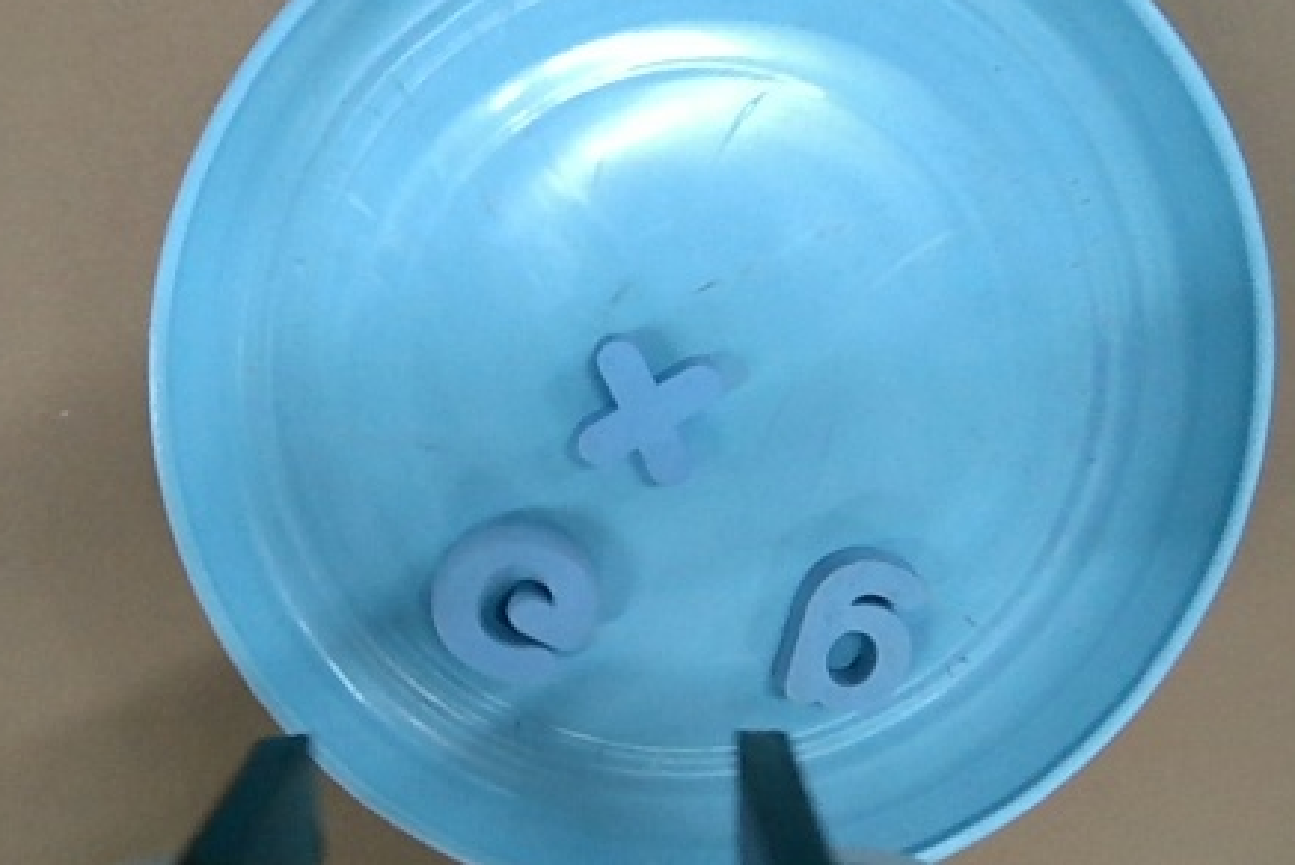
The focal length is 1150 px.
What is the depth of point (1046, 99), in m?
0.203
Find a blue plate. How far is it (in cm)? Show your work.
Pixel: (1067, 132)
Endpoints: (163, 494), (1257, 213)
Size in the image = √((1257 - 163)² + (494 - 213)²) = 1130 px
Real size ≈ 19.3 cm
Distance from the camera = focal length · real size / size in the image = 1150 · 19.3 / 1130 = 19.6 cm
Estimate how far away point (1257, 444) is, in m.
0.201
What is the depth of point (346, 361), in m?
0.213
